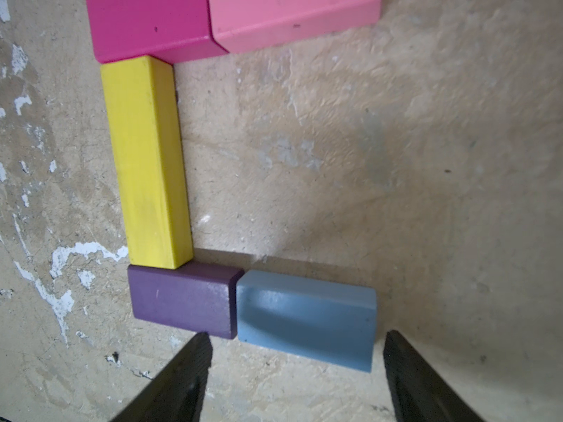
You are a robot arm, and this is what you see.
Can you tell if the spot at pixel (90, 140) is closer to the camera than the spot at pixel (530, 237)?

no

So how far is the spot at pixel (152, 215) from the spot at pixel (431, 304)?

about 13.1 cm

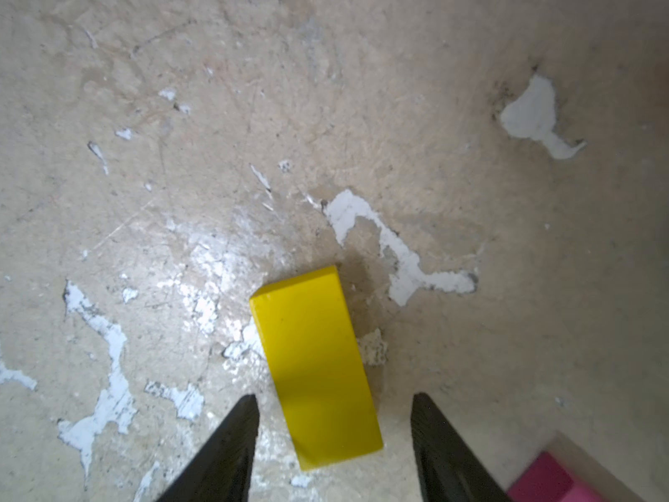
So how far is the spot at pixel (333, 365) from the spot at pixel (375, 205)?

about 5.3 cm

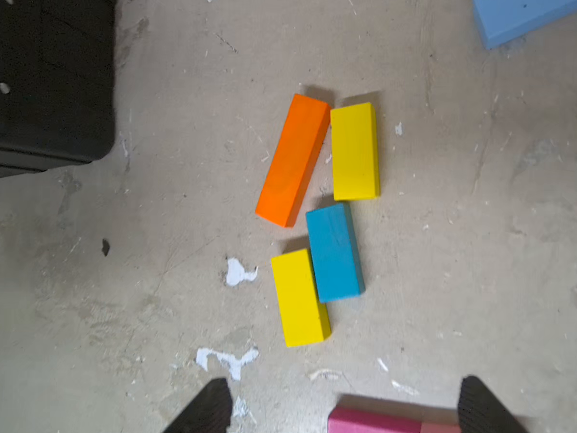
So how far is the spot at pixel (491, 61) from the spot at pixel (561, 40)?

about 4.0 cm

